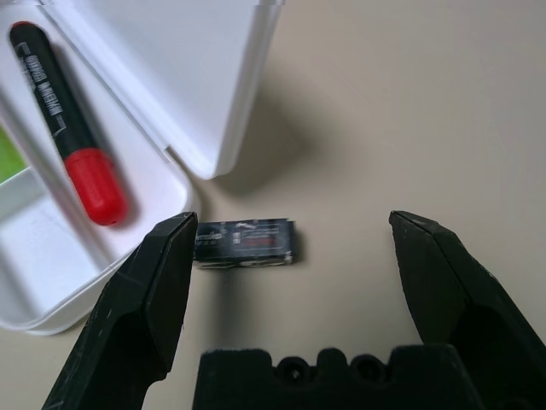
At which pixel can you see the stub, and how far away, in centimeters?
[245,242], 12.8 centimeters

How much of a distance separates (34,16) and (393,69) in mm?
200

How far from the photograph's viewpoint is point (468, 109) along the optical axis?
165mm

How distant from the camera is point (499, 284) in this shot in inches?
3.09

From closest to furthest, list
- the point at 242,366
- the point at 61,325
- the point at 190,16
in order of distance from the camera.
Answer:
1. the point at 242,366
2. the point at 190,16
3. the point at 61,325

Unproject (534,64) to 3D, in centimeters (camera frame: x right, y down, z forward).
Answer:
(14.1, -7.4, 17.5)

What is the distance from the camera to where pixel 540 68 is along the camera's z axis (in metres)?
0.174

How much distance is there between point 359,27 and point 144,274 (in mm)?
178

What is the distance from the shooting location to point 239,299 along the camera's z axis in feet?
0.439

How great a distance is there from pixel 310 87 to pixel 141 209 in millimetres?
104

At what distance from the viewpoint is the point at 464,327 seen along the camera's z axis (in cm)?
7.8

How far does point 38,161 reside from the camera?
0.150 metres

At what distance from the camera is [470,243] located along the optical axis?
13.9 cm

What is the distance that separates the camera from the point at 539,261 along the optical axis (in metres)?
0.136

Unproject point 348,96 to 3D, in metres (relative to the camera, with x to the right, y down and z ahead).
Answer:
(0.041, -0.056, 0.171)

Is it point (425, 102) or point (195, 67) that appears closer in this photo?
point (195, 67)

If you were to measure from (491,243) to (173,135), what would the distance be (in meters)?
0.141

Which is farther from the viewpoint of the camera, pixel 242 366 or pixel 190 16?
pixel 190 16
